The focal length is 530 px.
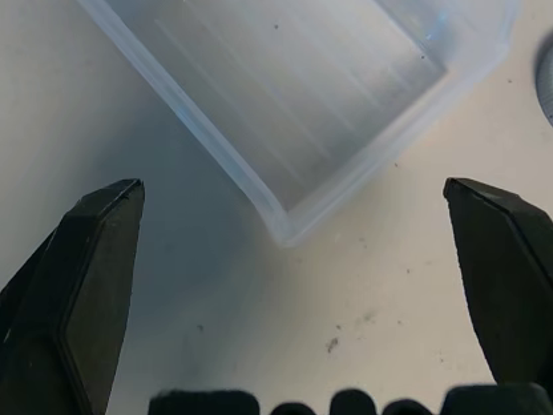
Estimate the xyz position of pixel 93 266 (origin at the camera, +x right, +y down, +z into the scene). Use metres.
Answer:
(-0.032, 0.010, 0.091)

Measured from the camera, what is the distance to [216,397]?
6.5 centimetres

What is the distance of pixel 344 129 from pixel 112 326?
0.11 meters

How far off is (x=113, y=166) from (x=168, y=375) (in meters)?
0.07

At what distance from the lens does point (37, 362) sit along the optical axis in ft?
0.25

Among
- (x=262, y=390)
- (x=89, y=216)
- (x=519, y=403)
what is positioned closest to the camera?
(x=519, y=403)

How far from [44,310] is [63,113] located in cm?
12.0

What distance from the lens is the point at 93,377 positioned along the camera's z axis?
8.9cm

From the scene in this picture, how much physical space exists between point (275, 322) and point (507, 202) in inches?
3.61

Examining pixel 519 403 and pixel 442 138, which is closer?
pixel 519 403

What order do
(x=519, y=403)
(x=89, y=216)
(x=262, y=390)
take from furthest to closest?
(x=262, y=390) > (x=89, y=216) > (x=519, y=403)

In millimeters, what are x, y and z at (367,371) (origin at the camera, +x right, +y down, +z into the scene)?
(29, 53, 174)

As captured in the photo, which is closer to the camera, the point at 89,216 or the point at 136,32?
the point at 89,216

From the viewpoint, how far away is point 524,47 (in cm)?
19.8

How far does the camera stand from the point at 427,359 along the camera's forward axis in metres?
0.18

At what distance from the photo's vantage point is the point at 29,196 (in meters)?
0.17

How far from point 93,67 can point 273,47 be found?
2.60 inches

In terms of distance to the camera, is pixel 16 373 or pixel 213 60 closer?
pixel 16 373

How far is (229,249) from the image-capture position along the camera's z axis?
0.581ft

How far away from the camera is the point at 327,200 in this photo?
0.567 ft

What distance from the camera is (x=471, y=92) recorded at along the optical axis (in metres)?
0.19

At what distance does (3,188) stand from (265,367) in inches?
4.17

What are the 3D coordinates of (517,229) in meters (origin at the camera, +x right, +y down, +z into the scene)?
(0.043, 0.004, 0.097)
